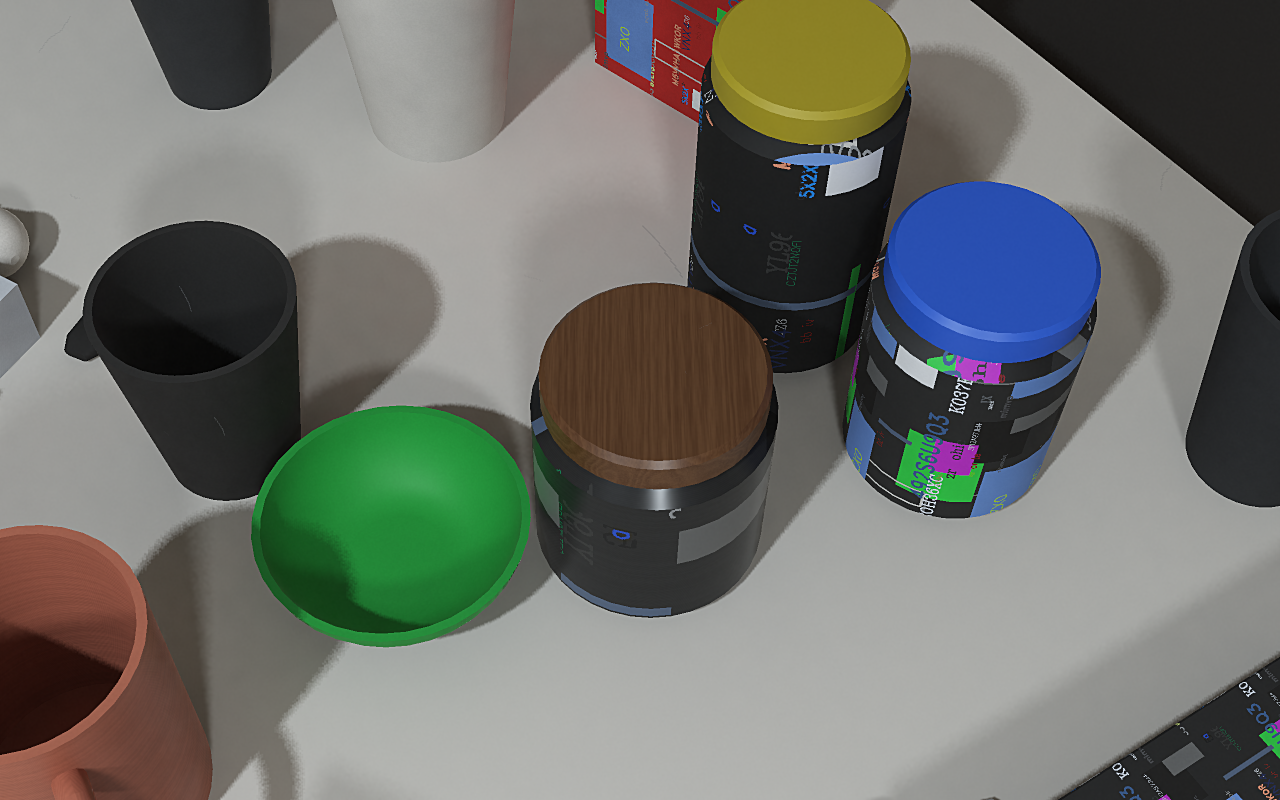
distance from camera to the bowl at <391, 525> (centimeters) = 60.9
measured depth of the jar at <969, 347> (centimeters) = 53.9
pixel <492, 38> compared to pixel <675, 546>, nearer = pixel <675, 546>
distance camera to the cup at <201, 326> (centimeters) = 61.5
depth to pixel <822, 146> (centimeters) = 55.8
